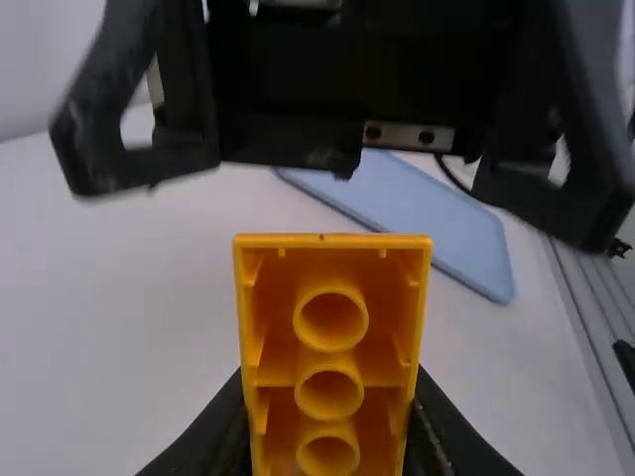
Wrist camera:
how far is the surface at (190, 332) from the surface at (438, 370) in real life
Measure in cm. No need to be exact.
approximately 24cm

Camera-to-surface at (379, 355) range in cm? No need to be exact.
approximately 7cm

Are the camera and the surface at (438, 370) separated by more than 18cm?
yes

What's the depth of the surface at (6, 329) in this frame in cm? No need to be exact.
approximately 24cm

How far from the camera would you say the surface at (302, 282) is in cm? No need to be exact.
approximately 7cm

Which of the surface at (190, 332) or the surface at (484, 425) is the shorter distance from the camera?
the surface at (190, 332)

